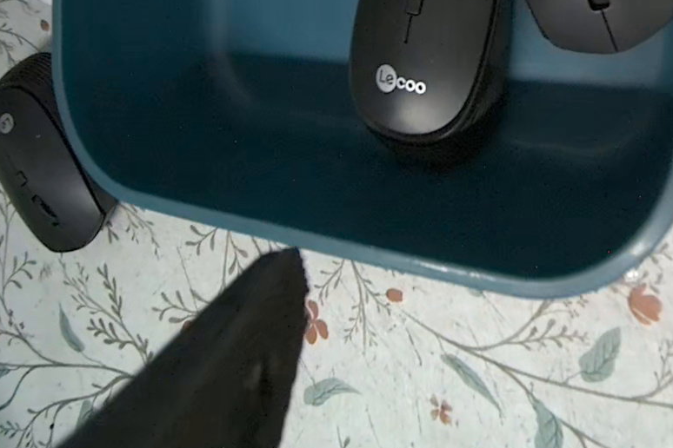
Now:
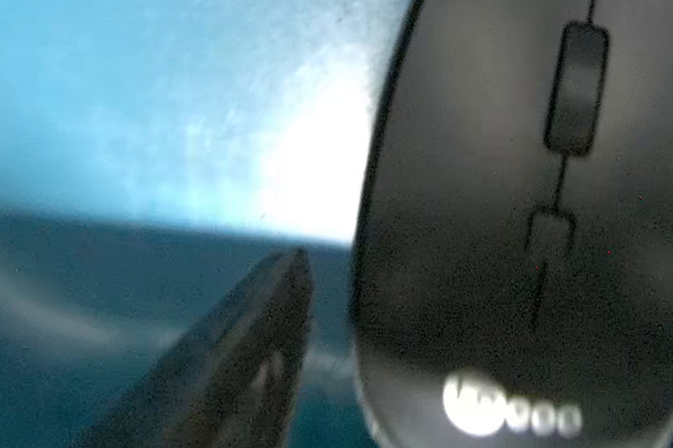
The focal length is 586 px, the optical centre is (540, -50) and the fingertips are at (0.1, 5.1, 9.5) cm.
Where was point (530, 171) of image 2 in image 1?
out of view
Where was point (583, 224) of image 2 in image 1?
[426, 1]
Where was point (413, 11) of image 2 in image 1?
out of view
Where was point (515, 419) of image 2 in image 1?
[400, 85]
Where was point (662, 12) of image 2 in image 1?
out of view
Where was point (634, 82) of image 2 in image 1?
out of view
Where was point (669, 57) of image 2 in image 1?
out of view
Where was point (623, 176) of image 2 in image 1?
out of view
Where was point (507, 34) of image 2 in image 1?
out of view
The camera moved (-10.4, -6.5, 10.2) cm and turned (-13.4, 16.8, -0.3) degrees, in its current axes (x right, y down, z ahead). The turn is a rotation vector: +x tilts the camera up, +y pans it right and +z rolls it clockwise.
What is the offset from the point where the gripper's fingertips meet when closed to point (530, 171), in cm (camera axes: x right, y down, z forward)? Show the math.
Same point in image 1: out of view, so can't triangulate
Depth by eye ≈ 8.2 cm
Right of the camera ≈ -0.1 cm
Down from the camera ≈ 2.9 cm
Offset = (right, down, depth) − fingertips = (-0.1, 2.9, 8.2) − (0.1, 5.1, 9.5) = (-0.2, -2.2, -1.3) cm
Is that point where the fingertips would close? no
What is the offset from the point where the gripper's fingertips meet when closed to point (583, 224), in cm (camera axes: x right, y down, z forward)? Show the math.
Same point in image 1: (426, 1)
Lens distortion: small
With the camera's turn undone = (426, 1) rotated by (13.4, -16.8, 0.3) degrees = (229, -141)
Parallax in y = -141 − 224 = -365 px
Pixels from centre = -141 − (-50) = -91 px
Depth = (focal length × move down − pixels from centre × move ahead) / parallax = (586 × (-6.5) − (-91) × 10.2) / (-365) = (-3809 − (-928.2)) / (-365) = -2880.8 / (-365) = 7.9 cm
Right of the camera ≈ 0.6 cm
Down from the camera ≈ 3.5 cm
Offset = (right, down, depth) − fingertips = (0.6, 3.5, 7.9) − (0.1, 5.1, 9.5) = (0.5, -1.6, -1.6) cm
Is that point where the fingertips would close? no
